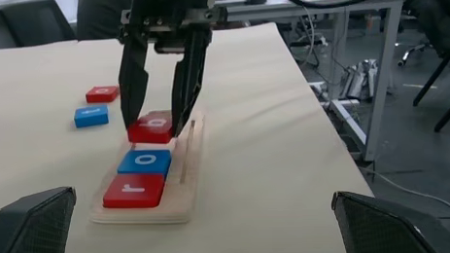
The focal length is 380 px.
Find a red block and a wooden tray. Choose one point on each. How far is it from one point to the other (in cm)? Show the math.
Red block: pixel (131, 191), depth ≈ 25.0 cm
Wooden tray: pixel (174, 210), depth ≈ 23.0 cm
Difference across the image ≈ 3.0 cm
Depth difference = 25.0 - 23.0 = 2.0 cm
Straight-line distance = sqrt(difference across the image^2 + depth difference^2) = sqrt(3.0^2 + 2.0^2) = 3.6 cm
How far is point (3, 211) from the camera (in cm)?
7.7
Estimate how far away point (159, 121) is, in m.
0.285
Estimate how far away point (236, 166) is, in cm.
27.8
